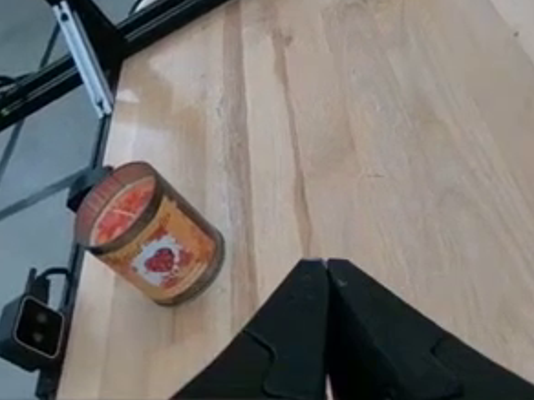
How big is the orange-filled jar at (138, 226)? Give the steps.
True size ≈ 11.2 cm
Edges: (95, 187), (204, 287)
Size in pixels = √((204 - 95)² + (287 - 187)²) = 148 px
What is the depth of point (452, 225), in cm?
37.6
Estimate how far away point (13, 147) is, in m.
2.989
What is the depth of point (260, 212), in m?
0.476
